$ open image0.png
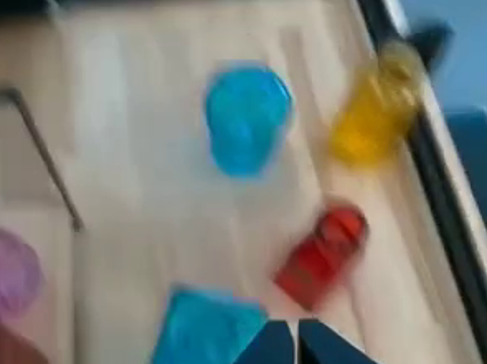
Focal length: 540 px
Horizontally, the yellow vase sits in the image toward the right.
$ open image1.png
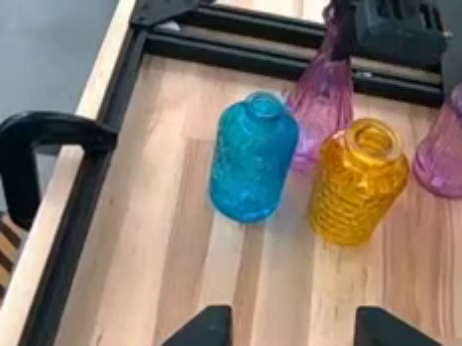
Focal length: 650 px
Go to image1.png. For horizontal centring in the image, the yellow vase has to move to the left.
